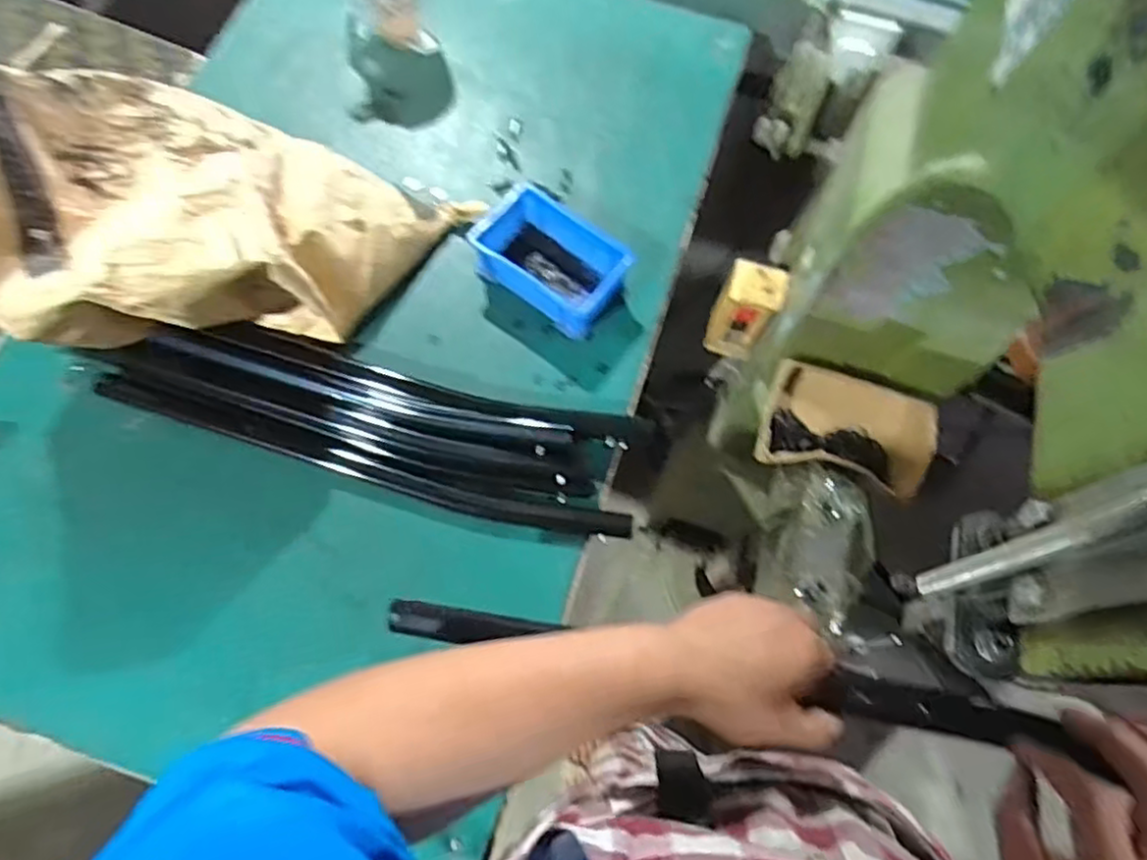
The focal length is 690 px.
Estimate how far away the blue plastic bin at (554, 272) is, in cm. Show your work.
Endpoints: (483, 216), (611, 304)
Real size ≈ 16.3 cm
Size in the image = √((611 - 483)² + (304 - 216)²) = 155 px
Distance = focal length × real size / size in the image = 690 × 16.3 / 155 = 72.6 cm
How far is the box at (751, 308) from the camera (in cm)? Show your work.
Endpoints: (766, 264), (721, 356)
Real size ≈ 10.5 cm
Size in the image = √((766 - 721)² + (356 - 264)²) = 102 px
Distance = focal length × real size / size in the image = 690 × 10.5 / 102 = 71.0 cm
